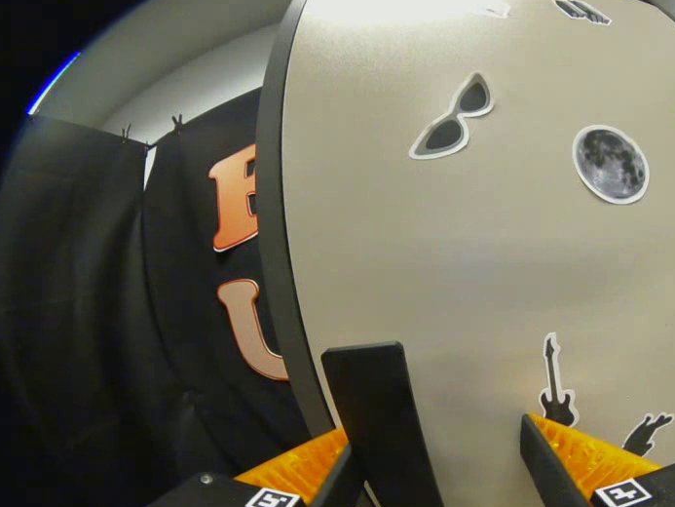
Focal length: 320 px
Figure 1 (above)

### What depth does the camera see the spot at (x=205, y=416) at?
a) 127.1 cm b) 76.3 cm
b)

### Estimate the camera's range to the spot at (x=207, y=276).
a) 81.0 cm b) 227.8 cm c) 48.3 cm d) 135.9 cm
a)

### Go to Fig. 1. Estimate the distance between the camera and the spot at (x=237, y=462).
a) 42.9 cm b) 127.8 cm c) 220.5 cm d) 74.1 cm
d)

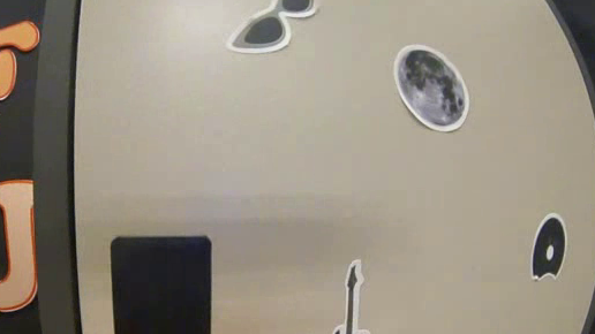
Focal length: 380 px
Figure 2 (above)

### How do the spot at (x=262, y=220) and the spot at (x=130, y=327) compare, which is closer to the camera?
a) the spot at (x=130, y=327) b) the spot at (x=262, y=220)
a)

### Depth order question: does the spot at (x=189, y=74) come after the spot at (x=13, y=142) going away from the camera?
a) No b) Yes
a)

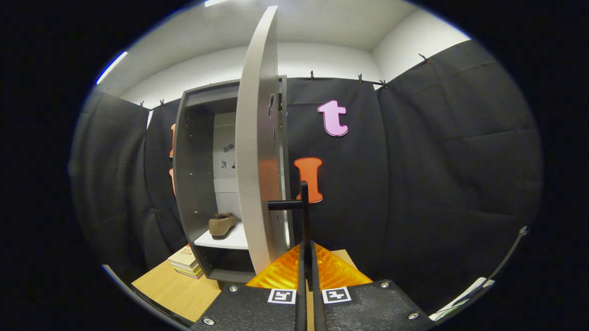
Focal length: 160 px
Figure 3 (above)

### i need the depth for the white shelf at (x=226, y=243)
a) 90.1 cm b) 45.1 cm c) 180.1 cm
b)

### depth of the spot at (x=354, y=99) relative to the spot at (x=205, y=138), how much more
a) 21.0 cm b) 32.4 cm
b)

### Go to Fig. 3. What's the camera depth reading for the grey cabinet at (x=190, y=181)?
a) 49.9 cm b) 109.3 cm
a)

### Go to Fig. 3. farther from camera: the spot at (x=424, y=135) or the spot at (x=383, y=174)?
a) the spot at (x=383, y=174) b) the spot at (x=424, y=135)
a)

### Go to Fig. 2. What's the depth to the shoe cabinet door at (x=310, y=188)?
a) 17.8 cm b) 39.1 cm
a)

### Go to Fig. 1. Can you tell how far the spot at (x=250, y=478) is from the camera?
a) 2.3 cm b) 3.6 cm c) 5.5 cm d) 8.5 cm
d)

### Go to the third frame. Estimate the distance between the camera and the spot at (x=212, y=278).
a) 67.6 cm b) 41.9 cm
b)

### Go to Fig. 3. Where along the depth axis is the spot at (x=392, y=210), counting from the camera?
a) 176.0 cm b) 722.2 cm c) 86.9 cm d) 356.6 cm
c)

